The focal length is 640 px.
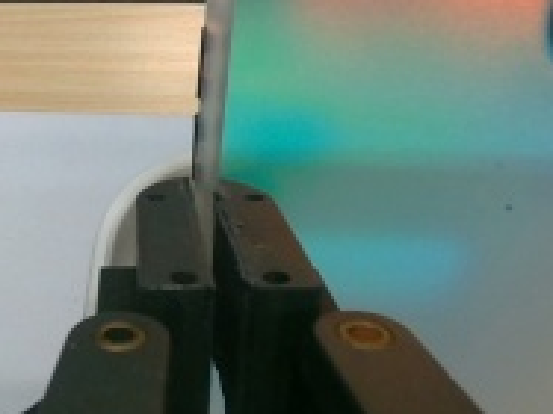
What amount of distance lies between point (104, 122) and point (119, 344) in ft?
0.60

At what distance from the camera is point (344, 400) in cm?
6.2

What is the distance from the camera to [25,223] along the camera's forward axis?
20.6 centimetres

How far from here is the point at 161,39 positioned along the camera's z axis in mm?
294

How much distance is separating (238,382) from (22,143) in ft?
0.59

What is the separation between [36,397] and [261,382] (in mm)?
123

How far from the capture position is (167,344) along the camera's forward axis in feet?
0.22

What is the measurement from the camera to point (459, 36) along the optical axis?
102mm

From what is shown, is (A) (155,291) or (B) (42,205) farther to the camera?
(B) (42,205)

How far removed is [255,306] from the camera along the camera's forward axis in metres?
0.07

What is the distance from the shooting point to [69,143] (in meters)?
0.23

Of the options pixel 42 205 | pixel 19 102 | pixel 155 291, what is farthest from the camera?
pixel 19 102

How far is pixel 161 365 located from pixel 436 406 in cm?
2.6

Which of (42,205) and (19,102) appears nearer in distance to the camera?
(42,205)

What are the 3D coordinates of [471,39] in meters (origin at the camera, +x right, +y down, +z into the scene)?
(0.028, -0.025, 0.102)

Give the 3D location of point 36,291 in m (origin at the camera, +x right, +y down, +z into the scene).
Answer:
(-0.075, 0.027, 0.191)

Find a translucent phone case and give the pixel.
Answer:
(442, 84)

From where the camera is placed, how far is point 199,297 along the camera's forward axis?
0.07m
